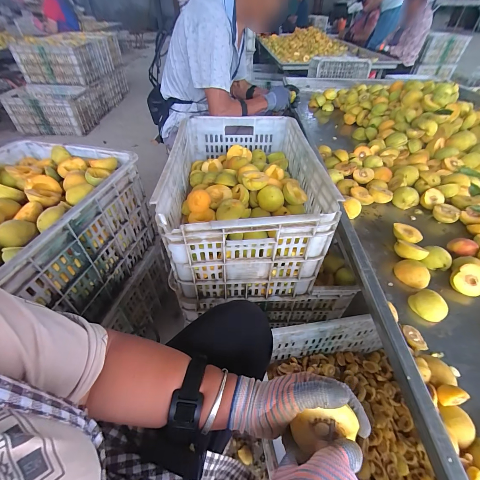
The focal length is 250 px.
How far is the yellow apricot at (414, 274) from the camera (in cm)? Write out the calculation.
Opposite edges: (394, 274), (430, 274)
Real size ≈ 7.7 cm
Size in the image = 430 − 394 = 36 px
Depth = focal length × real size / size in the image = 250 × 7.7 / 36 = 53.5 cm
